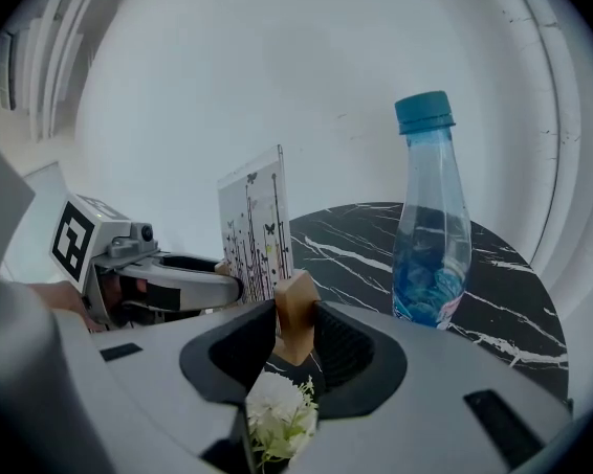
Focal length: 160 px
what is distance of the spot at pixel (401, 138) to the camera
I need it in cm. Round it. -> around 38 centimetres
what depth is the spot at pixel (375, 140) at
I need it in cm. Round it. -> around 40 centimetres
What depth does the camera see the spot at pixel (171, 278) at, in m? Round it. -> around 0.10 metres
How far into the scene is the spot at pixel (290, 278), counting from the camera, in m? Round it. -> around 0.11 metres
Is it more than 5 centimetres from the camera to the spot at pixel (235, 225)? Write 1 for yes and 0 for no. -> 1
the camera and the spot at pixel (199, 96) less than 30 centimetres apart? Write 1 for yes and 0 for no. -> 0
